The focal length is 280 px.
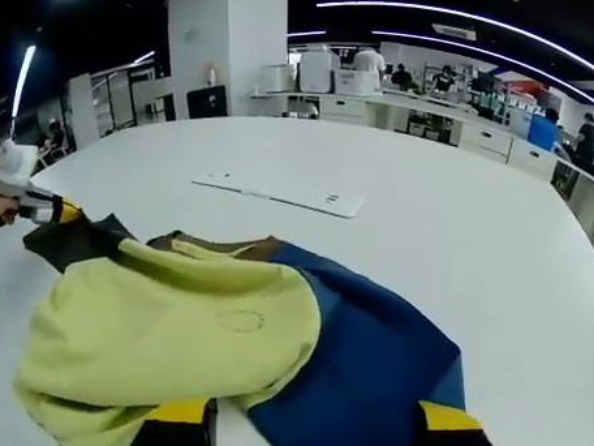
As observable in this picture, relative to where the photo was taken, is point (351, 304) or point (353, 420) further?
point (351, 304)

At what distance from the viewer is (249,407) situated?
13.5cm

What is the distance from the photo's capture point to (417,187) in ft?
1.413

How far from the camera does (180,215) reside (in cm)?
36.1

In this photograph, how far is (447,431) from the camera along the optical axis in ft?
0.202

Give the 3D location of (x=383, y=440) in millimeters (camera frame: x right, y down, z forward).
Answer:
(48, 117, 111)

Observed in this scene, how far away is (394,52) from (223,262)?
6725mm

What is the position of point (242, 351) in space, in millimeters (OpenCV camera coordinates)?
(-33, 76, 150)

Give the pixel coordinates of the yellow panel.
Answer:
[167,333]

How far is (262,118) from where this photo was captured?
1.036 metres

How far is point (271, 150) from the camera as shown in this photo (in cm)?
60.4

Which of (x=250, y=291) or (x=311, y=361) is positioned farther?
(x=250, y=291)

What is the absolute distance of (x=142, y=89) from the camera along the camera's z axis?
4966 millimetres

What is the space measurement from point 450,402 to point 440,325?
0.261 ft

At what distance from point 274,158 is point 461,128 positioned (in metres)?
1.791

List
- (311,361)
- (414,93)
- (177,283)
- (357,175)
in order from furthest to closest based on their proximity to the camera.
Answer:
(414,93)
(357,175)
(177,283)
(311,361)

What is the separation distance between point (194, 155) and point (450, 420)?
0.668 metres

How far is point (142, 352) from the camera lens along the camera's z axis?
5.52 inches
